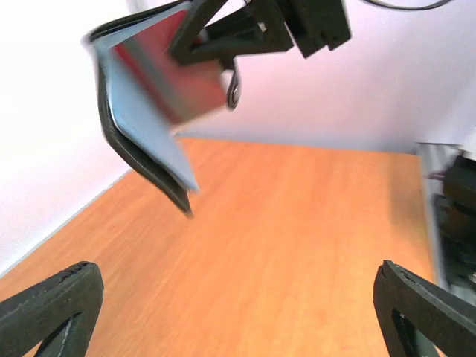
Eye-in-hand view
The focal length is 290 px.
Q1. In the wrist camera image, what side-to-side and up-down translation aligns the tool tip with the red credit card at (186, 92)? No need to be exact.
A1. left 4 centimeters / up 3 centimeters

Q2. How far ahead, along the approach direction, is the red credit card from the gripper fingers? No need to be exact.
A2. 17 centimeters

